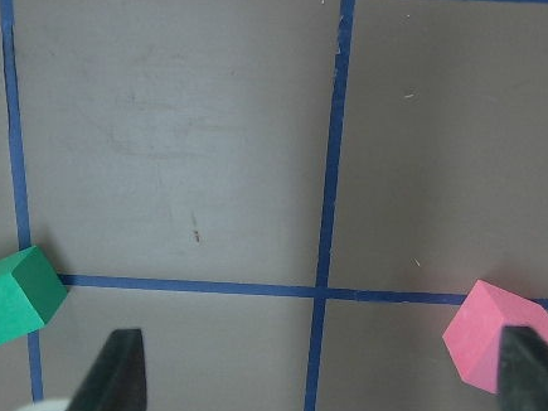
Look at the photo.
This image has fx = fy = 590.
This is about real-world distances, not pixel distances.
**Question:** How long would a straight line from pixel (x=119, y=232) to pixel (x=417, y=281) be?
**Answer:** 24.2cm.

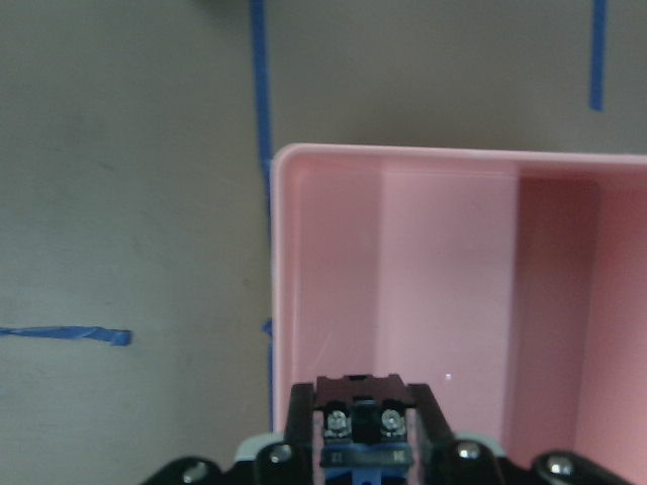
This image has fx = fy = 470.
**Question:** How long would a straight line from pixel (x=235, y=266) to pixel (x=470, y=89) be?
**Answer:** 20.6cm.

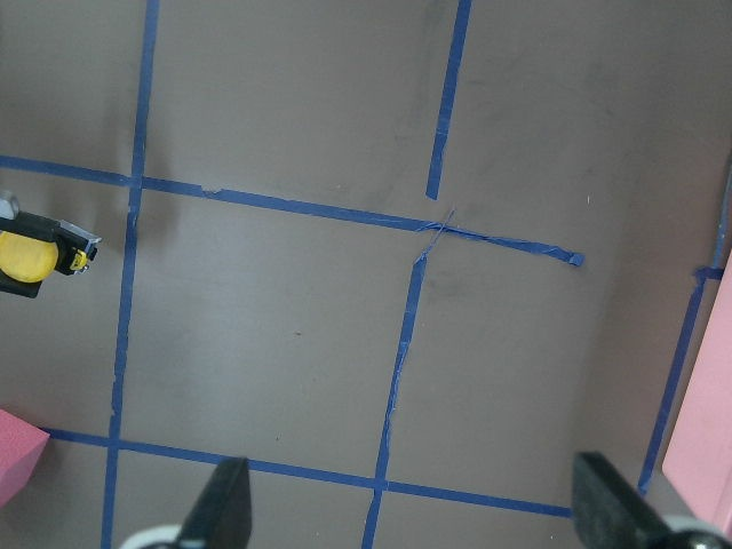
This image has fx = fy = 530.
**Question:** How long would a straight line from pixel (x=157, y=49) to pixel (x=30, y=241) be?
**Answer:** 18.9cm.

